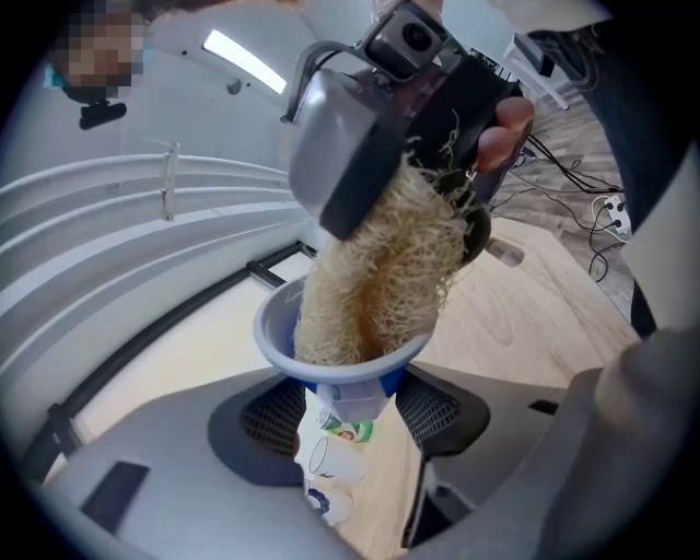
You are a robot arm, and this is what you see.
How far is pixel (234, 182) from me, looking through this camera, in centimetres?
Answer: 97.5
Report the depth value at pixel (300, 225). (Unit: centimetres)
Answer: 200.0
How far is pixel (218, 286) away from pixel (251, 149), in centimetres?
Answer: 175.3
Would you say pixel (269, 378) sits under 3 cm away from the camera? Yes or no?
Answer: no
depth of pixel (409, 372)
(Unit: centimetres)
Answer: 7.0
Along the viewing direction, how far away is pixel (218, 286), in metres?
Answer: 1.052
